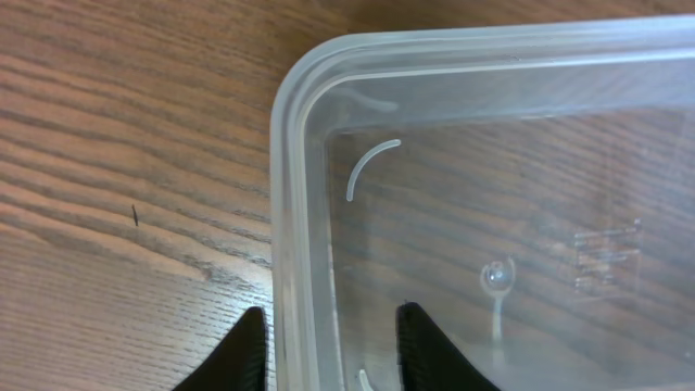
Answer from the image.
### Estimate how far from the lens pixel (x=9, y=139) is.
The range from the camera to pixel (x=9, y=139) is 16 cm.

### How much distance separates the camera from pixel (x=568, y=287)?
Relative to the camera, pixel (x=568, y=287) sits at a depth of 19 cm.

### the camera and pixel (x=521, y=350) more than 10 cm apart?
yep

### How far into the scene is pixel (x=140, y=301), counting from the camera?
The depth of pixel (x=140, y=301) is 17 cm.

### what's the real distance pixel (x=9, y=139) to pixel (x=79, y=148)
The Euclidean distance from pixel (x=9, y=139) to pixel (x=79, y=148) measures 3 cm.

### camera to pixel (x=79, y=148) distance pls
From where the picture was taken, pixel (x=79, y=148) is about 16 cm away.

